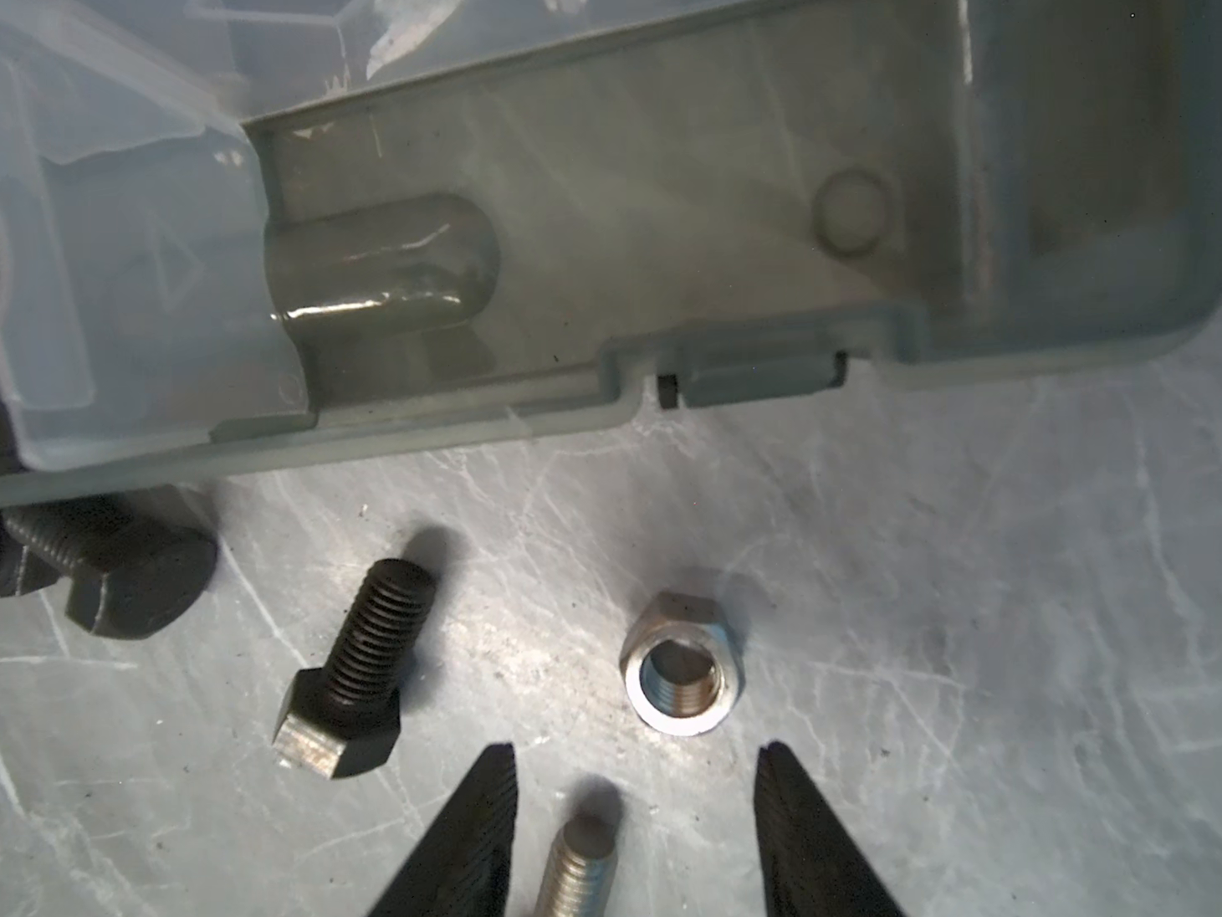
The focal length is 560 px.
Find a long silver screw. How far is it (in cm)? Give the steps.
Pixel: (578, 879)
Opposite edges: (541, 888), (605, 904)
Span in pixels = sqrt((605 - 541)^2 + (904 - 888)^2) = 66 px
Real span ≈ 1.5 cm
Distance = focal length * real span / span in pixels = 560 * 1.5 / 66 = 12.7 cm
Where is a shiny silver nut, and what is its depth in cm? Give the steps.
Pixel: (678, 657)
Opposite edges: (623, 677), (735, 649)
Span in pixels = sqrt((735 - 623)^2 + (677 - 649)^2) = 115 px
Real span ≈ 2.4 cm
Distance = focal length * real span / span in pixels = 560 * 2.4 / 115 = 11.7 cm
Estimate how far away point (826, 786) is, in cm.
12.9
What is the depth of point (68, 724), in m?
0.15
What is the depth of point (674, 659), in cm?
12.6
